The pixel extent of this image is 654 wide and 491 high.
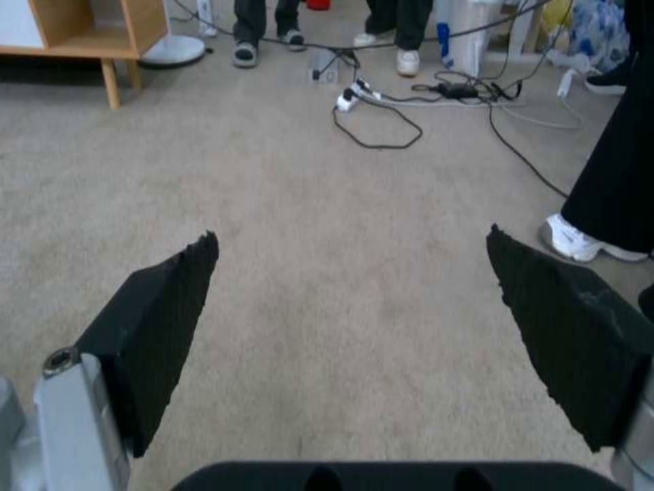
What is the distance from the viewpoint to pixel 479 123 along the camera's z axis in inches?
49.94

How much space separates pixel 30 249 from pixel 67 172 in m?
0.27

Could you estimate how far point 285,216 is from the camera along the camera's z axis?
2.773 feet

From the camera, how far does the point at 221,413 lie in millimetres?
516

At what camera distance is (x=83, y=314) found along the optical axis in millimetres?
625

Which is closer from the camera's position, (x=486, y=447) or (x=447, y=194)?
(x=486, y=447)

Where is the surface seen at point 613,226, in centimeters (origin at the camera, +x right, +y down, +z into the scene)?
(64.3, -3.4, 73.9)

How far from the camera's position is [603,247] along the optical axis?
77.3 centimetres

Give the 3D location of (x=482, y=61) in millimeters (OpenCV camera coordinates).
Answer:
(849, -756, 1795)

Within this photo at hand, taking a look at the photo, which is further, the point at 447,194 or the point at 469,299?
the point at 447,194

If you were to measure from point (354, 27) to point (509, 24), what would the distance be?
93.2 cm

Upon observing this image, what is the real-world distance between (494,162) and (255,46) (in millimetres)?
1172

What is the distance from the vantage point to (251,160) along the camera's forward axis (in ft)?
3.32

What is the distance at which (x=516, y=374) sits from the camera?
1.915ft

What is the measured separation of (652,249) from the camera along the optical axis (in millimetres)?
763

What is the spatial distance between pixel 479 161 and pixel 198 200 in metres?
0.87

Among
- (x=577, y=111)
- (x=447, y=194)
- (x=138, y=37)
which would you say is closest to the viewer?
(x=447, y=194)

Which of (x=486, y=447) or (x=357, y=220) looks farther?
(x=357, y=220)

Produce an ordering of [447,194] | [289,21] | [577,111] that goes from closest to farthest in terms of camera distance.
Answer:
[447,194] < [577,111] < [289,21]

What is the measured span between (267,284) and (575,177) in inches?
39.69

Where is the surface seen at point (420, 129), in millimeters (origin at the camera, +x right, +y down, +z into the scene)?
(342, -318, 1206)

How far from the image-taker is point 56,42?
3.653ft

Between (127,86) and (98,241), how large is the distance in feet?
2.71
